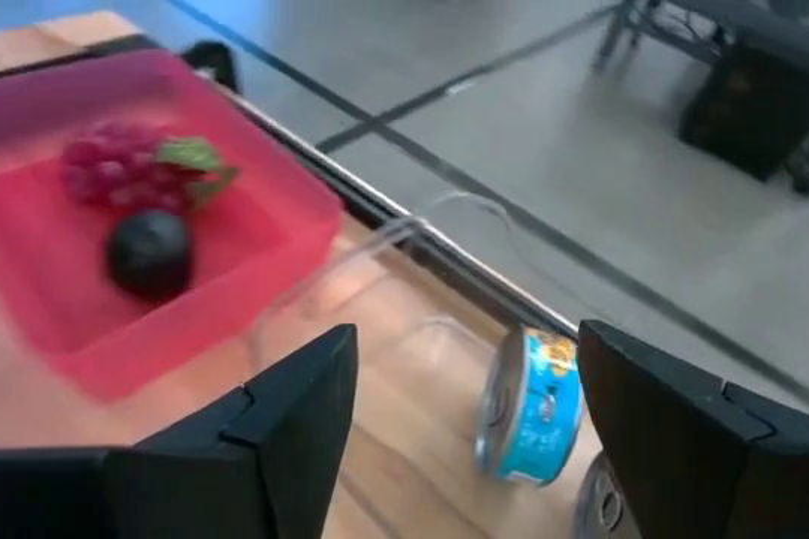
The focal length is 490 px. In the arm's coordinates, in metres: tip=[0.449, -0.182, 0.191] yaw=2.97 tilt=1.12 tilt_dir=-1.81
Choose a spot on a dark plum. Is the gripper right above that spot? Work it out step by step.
Dark plum: pixel (152, 249)
Going straight down, the gripper lands: below the image
Error right in the image ≈ -0.167 m
Error up in the image ≈ 0.153 m
Image right, in the arm's axes = (cos(yaw), sin(yaw)) = (cos(2.97), sin(2.97)) = (-0.985, 0.171)
Image up, in the arm's axes = (-sin(yaw), cos(yaw)) = (-0.171, -0.985)
Move = error right * image right + error up * image up = -0.167 * (-0.985, 0.171) + 0.153 * (-0.171, -0.985) = (0.138, -0.179) m
Target = tip + move = (0.449, -0.182) + (0.138, -0.179) = (0.587, -0.361) m
Length of the move = sqrt(0.138^2 + (-0.179)^2) = 0.226 m
Lined up (within 0.02 m)? 0.226 >= 0.02, so no
